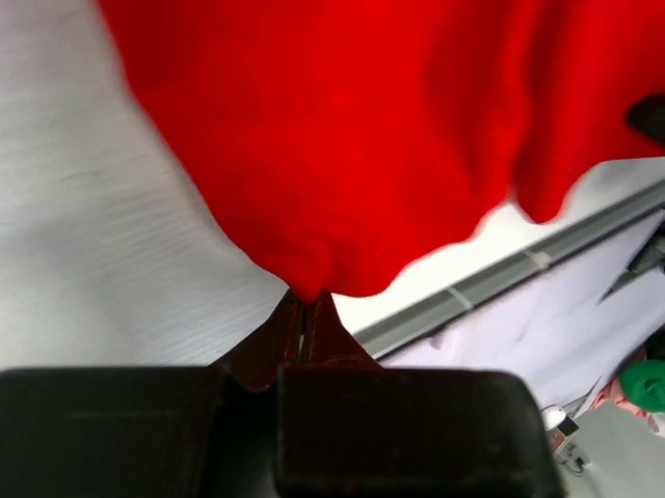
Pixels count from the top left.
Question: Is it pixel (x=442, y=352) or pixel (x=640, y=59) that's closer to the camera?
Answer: pixel (x=640, y=59)

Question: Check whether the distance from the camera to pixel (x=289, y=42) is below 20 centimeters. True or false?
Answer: True.

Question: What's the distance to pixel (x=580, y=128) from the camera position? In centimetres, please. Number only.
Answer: 17.4

